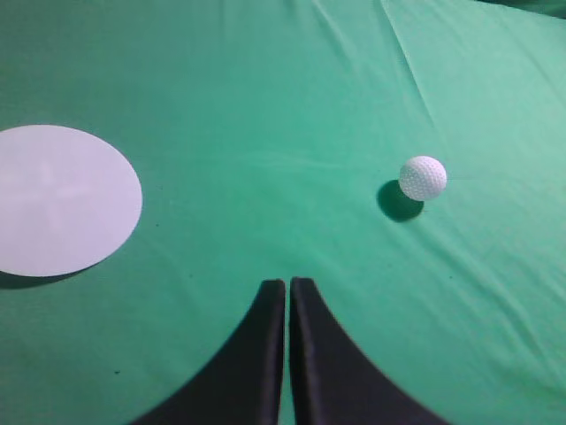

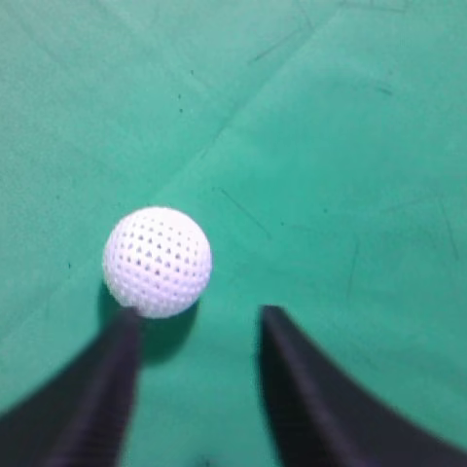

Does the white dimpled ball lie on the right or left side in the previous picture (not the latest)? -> Right
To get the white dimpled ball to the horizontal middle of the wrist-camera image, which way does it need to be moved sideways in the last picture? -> Right
